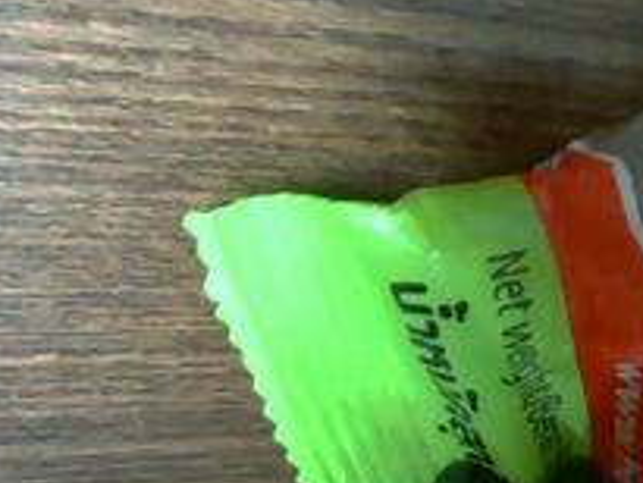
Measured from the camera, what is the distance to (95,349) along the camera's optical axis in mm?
93

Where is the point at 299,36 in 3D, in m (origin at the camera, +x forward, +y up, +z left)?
(0.084, 0.017, 0.002)

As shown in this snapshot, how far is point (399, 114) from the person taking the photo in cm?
8.8

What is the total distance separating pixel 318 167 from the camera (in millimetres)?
89

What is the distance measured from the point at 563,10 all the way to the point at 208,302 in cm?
4.0

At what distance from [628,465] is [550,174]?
26 millimetres

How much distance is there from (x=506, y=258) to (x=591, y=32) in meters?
0.022

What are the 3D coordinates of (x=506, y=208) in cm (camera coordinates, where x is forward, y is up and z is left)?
(8.4, 0.3, -1.5)

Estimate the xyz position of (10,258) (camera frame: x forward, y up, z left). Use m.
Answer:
(0.088, -0.001, 0.024)

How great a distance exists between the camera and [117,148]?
8.6cm

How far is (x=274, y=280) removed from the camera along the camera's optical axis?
0.090m

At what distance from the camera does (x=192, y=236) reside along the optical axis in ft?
0.296

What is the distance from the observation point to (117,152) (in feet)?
0.282

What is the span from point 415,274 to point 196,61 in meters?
0.025

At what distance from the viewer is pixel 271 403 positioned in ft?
0.315

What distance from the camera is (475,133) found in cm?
9.0
